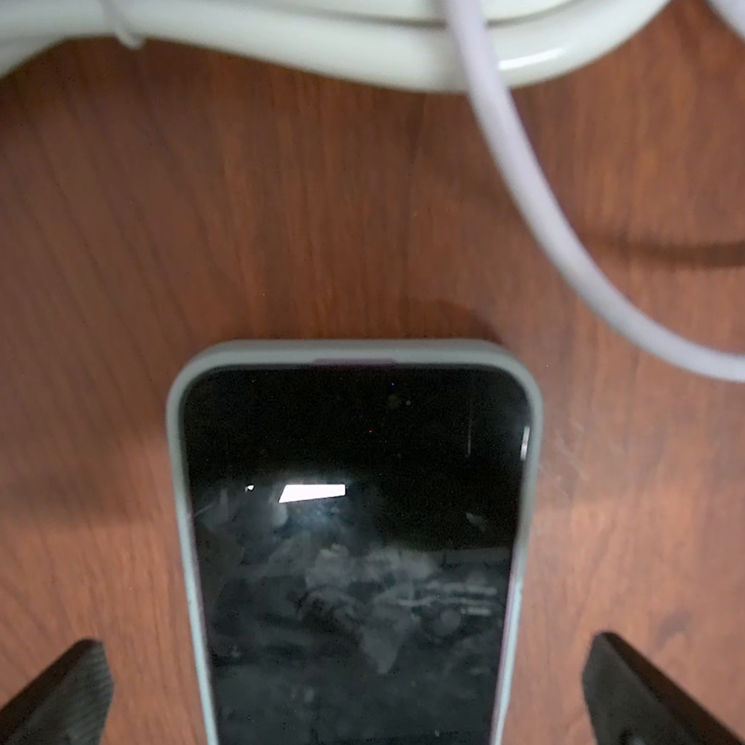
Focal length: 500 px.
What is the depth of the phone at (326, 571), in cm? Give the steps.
True span ≈ 7.5 cm
Edges: (184, 571), (522, 571)
Apparent span = 522 − 184 = 338 px
Depth = focal length × true span ÷ apparent span = 500 × 7.5 ÷ 338 = 11.1 cm
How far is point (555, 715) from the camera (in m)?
0.140
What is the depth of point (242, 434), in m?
0.101
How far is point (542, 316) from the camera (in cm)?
10.5
